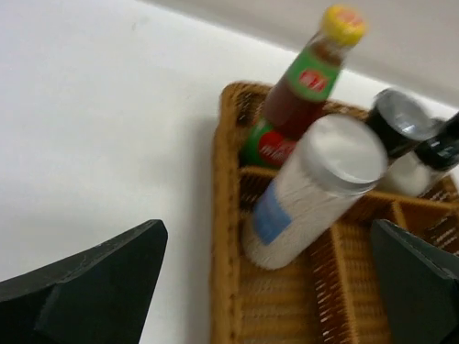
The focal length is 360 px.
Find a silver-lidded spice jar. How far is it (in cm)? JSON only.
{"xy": [336, 164], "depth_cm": 22.7}
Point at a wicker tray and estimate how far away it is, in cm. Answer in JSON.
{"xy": [299, 330], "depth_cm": 31.1}
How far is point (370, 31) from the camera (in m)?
0.59
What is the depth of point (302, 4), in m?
0.55
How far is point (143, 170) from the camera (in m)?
0.35
